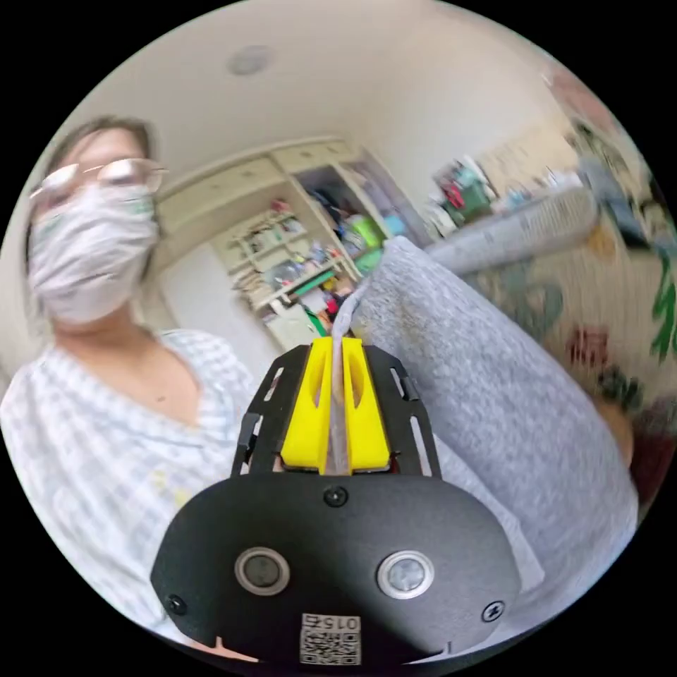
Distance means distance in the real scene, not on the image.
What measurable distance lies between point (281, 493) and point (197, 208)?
3.07 m

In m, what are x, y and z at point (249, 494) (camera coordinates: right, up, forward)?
(-0.024, -0.042, 0.042)

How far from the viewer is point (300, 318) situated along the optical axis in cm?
223.0

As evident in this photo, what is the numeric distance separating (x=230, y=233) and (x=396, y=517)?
3462 millimetres

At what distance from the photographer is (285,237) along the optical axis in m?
2.61

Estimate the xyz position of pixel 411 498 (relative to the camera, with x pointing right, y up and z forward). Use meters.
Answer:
(0.020, -0.042, 0.042)

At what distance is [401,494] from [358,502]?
12mm

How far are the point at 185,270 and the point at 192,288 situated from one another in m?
0.33

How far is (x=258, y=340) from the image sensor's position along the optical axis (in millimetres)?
2663

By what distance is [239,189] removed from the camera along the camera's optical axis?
2.01m

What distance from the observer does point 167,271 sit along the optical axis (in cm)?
226.6

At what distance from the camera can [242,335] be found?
2.60 m

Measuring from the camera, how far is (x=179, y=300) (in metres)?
2.34

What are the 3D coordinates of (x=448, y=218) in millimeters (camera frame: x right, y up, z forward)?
(1331, 1465, 1886)

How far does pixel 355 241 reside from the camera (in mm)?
2493

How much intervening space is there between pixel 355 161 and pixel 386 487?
3.80m

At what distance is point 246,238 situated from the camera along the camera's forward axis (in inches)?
100.55
